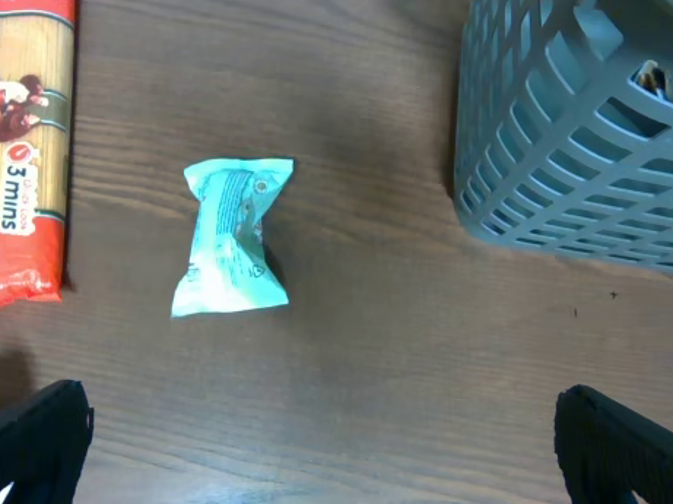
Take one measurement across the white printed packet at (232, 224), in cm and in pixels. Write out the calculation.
Real size ≈ 11.4 cm
Edges: (229, 311), (236, 159)
Size in pixels = √((236 - 229)² + (311 - 159)²) = 152 px
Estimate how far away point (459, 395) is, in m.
0.35
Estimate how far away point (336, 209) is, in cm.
39.0
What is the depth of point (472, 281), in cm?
37.9
